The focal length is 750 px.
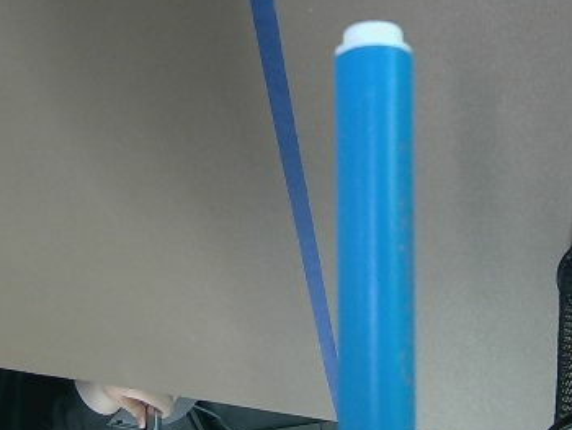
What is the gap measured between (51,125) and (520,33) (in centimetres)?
23.3

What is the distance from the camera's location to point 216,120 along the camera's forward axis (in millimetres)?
355

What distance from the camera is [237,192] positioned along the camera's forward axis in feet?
1.276

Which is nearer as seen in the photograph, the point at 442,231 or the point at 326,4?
the point at 326,4

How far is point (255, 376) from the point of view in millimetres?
533

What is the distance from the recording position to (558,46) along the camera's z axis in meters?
0.280

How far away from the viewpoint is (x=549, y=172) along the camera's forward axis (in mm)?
326

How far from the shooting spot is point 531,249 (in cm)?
36.4

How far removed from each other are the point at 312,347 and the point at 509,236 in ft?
0.556

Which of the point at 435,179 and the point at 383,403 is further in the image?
the point at 435,179

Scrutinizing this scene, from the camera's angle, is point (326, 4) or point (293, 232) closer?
point (326, 4)

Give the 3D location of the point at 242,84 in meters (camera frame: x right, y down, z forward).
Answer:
(-0.019, -0.057, 0.335)

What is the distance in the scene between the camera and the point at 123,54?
0.340 metres

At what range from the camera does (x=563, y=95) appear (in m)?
0.295

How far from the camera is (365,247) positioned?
0.125 metres

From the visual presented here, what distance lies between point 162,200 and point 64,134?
6.0 centimetres

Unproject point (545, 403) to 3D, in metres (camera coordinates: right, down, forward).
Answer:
(0.162, 0.118, 0.463)

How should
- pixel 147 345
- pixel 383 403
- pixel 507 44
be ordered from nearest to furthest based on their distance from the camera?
pixel 383 403
pixel 507 44
pixel 147 345

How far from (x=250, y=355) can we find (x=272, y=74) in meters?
0.244

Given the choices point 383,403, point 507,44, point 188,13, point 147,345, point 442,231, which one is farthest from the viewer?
point 147,345

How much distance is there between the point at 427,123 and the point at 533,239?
0.282 ft

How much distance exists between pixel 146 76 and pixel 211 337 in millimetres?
218

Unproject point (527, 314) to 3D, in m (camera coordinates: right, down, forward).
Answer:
(0.131, 0.054, 0.403)
